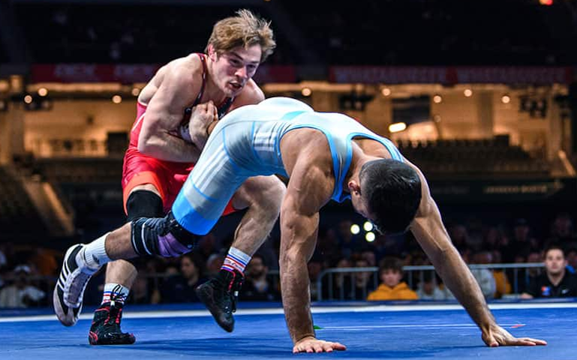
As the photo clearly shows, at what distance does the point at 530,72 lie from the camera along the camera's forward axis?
17.2 m

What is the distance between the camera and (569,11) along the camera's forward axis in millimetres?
18905

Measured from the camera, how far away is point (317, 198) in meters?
2.73

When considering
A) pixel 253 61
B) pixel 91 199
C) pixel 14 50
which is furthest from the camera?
pixel 14 50

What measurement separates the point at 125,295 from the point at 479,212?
1316 centimetres

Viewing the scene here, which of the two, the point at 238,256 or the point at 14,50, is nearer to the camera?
the point at 238,256

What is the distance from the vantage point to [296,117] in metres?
3.00

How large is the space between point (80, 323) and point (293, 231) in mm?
2485

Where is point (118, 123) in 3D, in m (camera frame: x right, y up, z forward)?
(-4.67, 1.55, 24.39)

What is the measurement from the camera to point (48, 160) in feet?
62.2

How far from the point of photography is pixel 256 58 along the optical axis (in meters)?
3.63

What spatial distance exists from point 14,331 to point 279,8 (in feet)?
53.0

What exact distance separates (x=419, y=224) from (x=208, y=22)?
16655 millimetres

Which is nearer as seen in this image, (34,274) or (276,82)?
(34,274)

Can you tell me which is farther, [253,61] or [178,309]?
[178,309]

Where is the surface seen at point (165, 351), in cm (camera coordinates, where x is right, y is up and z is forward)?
(-43, -60, 312)

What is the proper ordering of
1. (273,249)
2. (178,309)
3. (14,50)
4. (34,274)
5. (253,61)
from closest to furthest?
(253,61) → (178,309) → (34,274) → (273,249) → (14,50)

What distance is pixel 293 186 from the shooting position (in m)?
2.74

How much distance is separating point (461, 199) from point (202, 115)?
530 inches

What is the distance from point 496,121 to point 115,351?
21689 mm

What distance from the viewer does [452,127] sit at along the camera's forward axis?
2394cm

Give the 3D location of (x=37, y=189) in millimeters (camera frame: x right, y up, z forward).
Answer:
(-4454, -167, 15826)

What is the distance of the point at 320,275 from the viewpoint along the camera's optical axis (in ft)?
23.9
